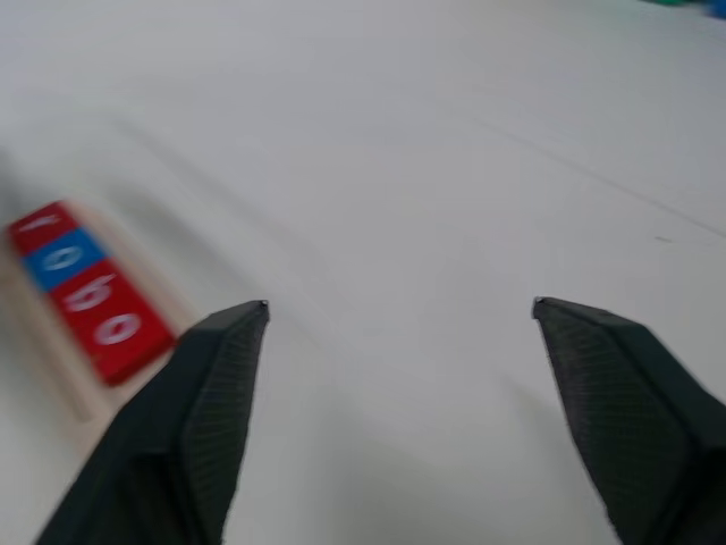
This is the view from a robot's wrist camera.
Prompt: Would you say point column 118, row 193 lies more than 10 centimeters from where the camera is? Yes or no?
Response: yes

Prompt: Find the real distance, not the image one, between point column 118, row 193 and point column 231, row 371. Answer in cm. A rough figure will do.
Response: 24

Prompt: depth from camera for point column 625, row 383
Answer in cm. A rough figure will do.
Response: 7

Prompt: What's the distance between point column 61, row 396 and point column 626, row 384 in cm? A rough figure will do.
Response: 21

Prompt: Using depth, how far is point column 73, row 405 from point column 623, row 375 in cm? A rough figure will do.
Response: 20

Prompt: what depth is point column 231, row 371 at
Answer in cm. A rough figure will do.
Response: 8

